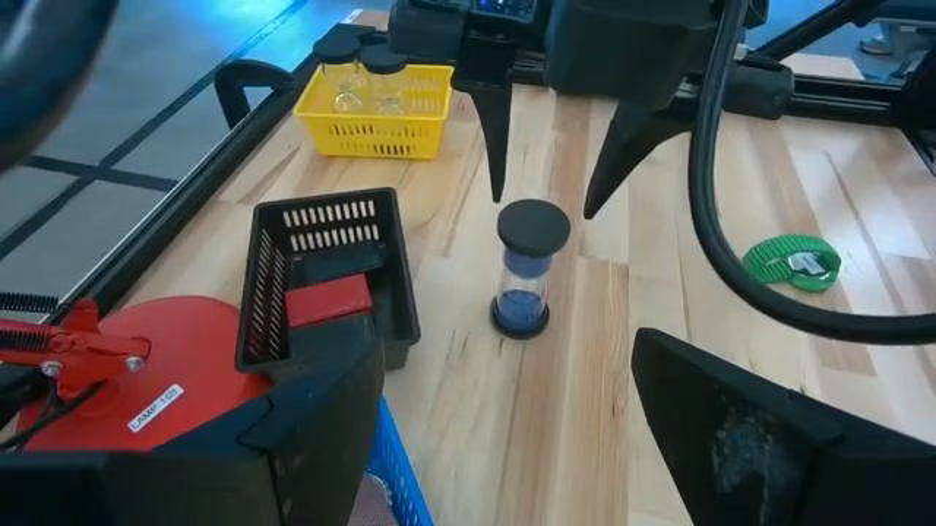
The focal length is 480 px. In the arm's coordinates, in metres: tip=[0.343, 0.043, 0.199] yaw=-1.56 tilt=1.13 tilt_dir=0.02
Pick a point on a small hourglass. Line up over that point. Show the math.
Small hourglass: at (527, 271)
Where the gripper would land: below the image
Error right in the image: about 0.025 m
Error up in the image: about 0.151 m
Image right, in the arm's axes = (cos(yaw), sin(yaw)) = (cos(-1.56), sin(-1.56)) = (0.011, -1.000)
Image up, in the arm's axes = (-sin(yaw), cos(yaw)) = (1.000, 0.011)
Move = error right * image right + error up * image up = 0.025 * (0.011, -1.000) + 0.151 * (1.000, 0.011) = (0.151, -0.023) m
Goal = tip + move = (0.343, 0.043) + (0.151, -0.023) = (0.494, 0.020) m
Length of the move = sqrt(0.151^2 + (-0.023)^2) = 0.153 m
Lined up before the move (within 0.02 m)? 0.153 >= 0.02, so no
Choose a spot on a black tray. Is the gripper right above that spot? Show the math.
Black tray: at (329, 278)
Where the gripper would land: below the image
Error right in the image: about -0.125 m
Error up in the image: about 0.195 m
Image right, in the arm's axes = (cos(yaw), sin(yaw)) = (cos(-1.56), sin(-1.56)) = (0.011, -1.000)
Image up, in the arm's axes = (-sin(yaw), cos(yaw)) = (1.000, 0.011)
Move = error right * image right + error up * image up = -0.125 * (0.011, -1.000) + 0.195 * (1.000, 0.011) = (0.194, 0.127) m
Goal = tip + move = (0.343, 0.043) + (0.194, 0.127) = (0.537, 0.170) m
Length of the move = sqrt(0.194^2 + 0.127^2) = 0.232 m
Lined up (within 0.02 m)? 0.232 >= 0.02, so no
